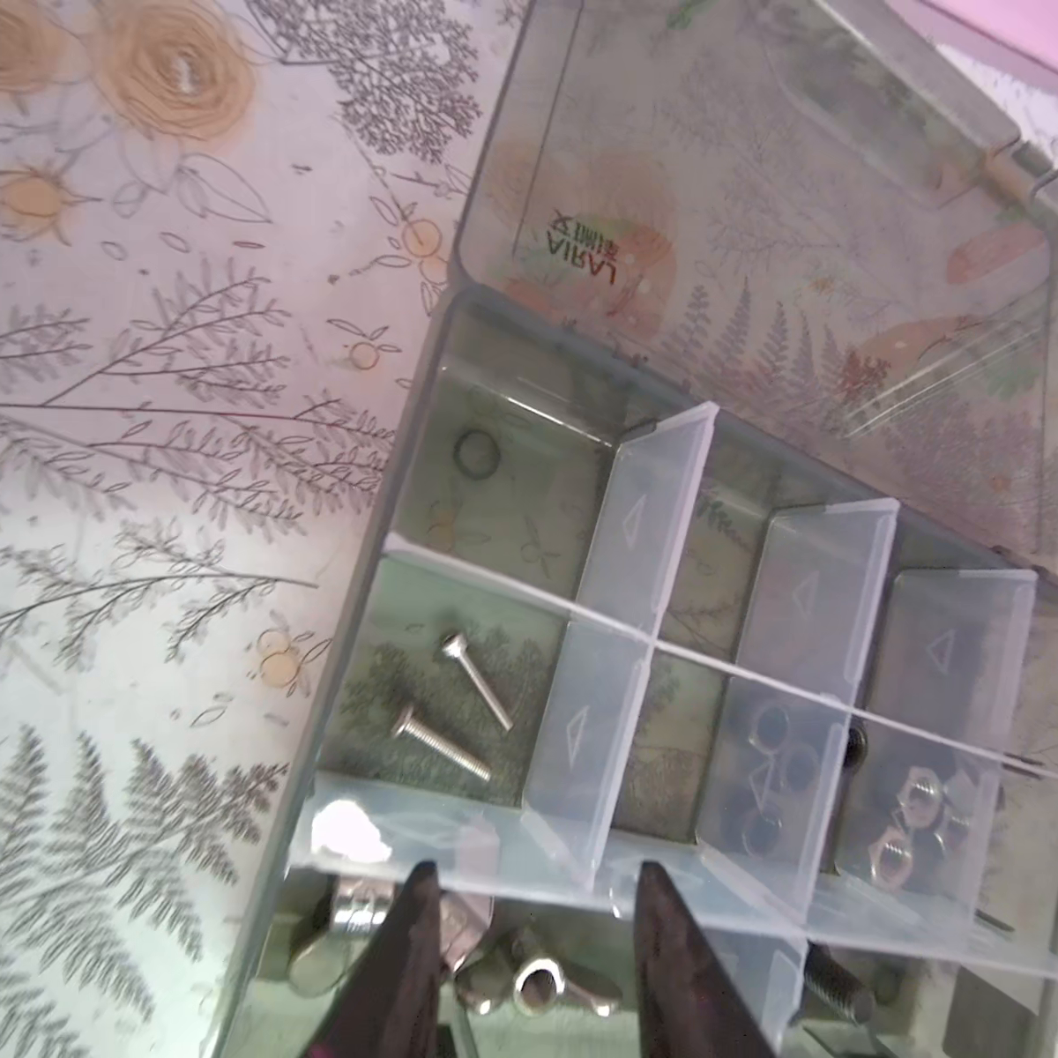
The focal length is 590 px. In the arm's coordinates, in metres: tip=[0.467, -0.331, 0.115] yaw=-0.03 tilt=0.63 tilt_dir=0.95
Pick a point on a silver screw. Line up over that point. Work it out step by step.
Silver screw: at (451, 648)
Spot straight below the gripper: (431, 732)
Offset right in the picture ≈ 0.006 m
Offset up in the picture ≈ 0.024 m
Picture right, in the arm's axes = (cos(yaw), sin(yaw)) = (cos(-0.03), sin(-0.03)) = (1.000, -0.030)
Picture up, in the arm's axes = (-sin(yaw), cos(yaw)) = (0.030, 1.000)
Move = offset right × picture right + offset up × picture up = 0.006 × (1.000, -0.030) + 0.024 × (0.030, 1.000) = (0.007, 0.024) m
Target = tip + move = (0.467, -0.331) + (0.007, 0.024) = (0.474, -0.307) m
Length of the move = √(0.007² + 0.024²) = 0.025 m
Lined up before moving (within 0.02 m)? 0.025 ≥ 0.02, so no
